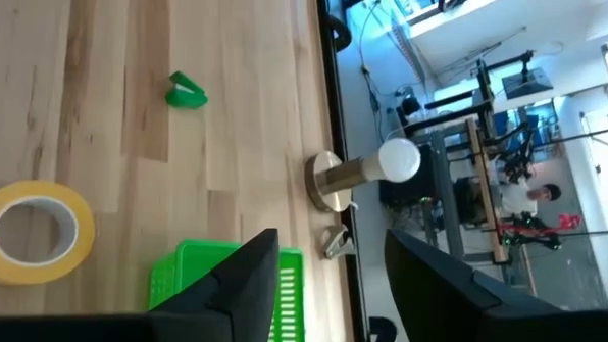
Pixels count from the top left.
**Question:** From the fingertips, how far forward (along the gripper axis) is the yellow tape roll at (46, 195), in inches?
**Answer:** About 3.6 in.

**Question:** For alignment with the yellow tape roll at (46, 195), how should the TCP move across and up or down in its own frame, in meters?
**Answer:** Left by 0.172 m and down by 0.023 m.

